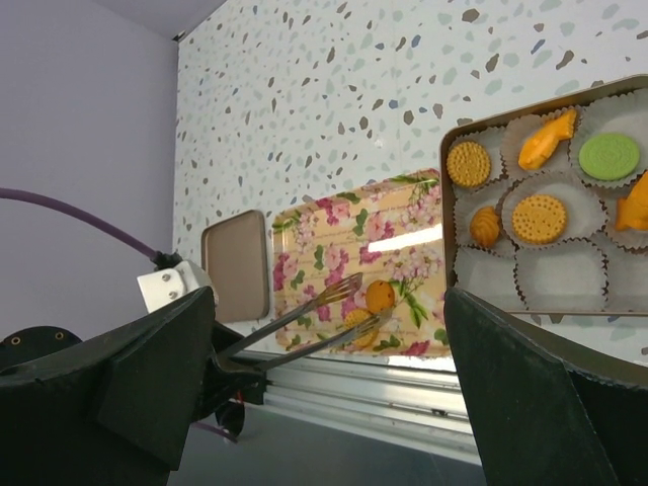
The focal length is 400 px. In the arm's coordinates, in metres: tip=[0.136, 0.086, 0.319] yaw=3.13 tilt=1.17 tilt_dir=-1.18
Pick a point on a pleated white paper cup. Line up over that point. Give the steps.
Pleated white paper cup: pixel (559, 278)
Spot straight below the gripper: (548, 301)
Error right in the image: about 0.011 m
Error up in the image: about 0.021 m
Image right, in the arm's axes = (cos(yaw), sin(yaw)) = (cos(3.13), sin(3.13)) = (-1.000, 0.012)
Image up, in the arm's axes = (-sin(yaw), cos(yaw)) = (-0.012, -1.000)
Move = error right * image right + error up * image up = 0.011 * (-1.000, 0.012) + 0.021 * (-0.012, -1.000) = (-0.011, -0.021) m
New position = tip + move = (0.136, 0.086) + (-0.011, -0.021) = (0.125, 0.065) m
Length of the move = sqrt((-0.011)^2 + (-0.021)^2) = 0.024 m
Already lined up (within 0.02 m)? 0.024 >= 0.02, so no
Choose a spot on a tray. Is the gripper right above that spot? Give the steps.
Tray: pixel (379, 230)
Spot straight below the gripper: (548, 301)
Error right in the image: about -0.193 m
Error up in the image: about 0.092 m
Image right, in the arm's axes = (cos(yaw), sin(yaw)) = (cos(3.13), sin(3.13)) = (-1.000, 0.012)
Image up, in the arm's axes = (-sin(yaw), cos(yaw)) = (-0.012, -1.000)
Move = error right * image right + error up * image up = -0.193 * (-1.000, 0.012) + 0.092 * (-0.012, -1.000) = (0.192, -0.094) m
New position = tip + move = (0.136, 0.086) + (0.192, -0.094) = (0.328, -0.008) m
Length of the move = sqrt(0.192^2 + (-0.094)^2) = 0.214 m
Lined up (within 0.02 m)? 0.214 >= 0.02, so no
